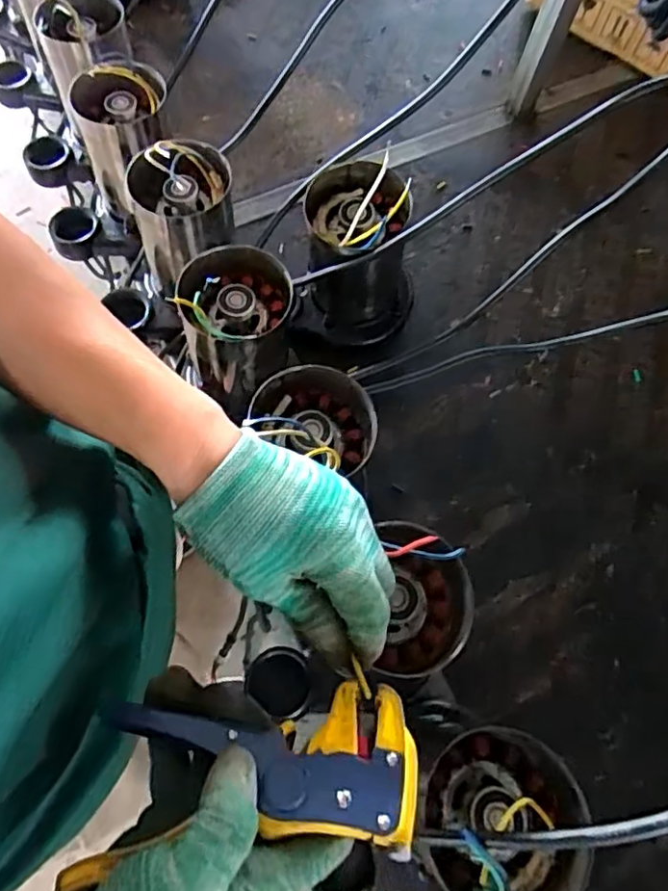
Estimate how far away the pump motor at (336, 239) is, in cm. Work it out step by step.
Endpoints: (354, 160), (370, 345)
Actual size ≈ 18.0 cm
Apparent size = √((370 - 354)² + (345 - 160)²) = 186 px
Focal length ≈ 620 px
Depth = focal length × actual size / apparent size = 620 × 18.0 / 186 = 60.0 cm
